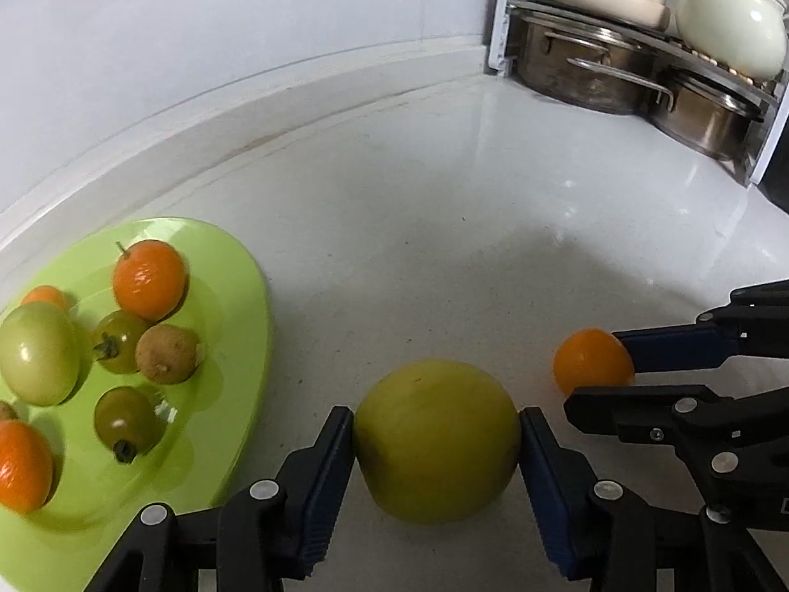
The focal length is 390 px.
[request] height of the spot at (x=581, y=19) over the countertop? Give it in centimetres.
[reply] 12.1
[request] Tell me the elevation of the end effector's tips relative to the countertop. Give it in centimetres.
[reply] 1.8
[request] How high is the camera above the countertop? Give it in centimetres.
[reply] 13.9
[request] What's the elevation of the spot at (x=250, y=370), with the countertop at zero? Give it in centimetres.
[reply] 1.8
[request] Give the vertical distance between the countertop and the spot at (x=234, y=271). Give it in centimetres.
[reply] 1.8
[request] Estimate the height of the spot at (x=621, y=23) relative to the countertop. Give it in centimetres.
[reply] 13.2
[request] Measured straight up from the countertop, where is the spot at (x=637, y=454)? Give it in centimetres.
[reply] 0.0
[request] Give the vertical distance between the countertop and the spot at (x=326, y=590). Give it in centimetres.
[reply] 0.0
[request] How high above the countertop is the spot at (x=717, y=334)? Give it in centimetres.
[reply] 5.2
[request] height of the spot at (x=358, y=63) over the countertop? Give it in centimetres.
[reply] 4.8
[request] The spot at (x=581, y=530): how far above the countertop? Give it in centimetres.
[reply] 6.3
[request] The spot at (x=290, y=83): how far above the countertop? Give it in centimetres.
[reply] 4.6
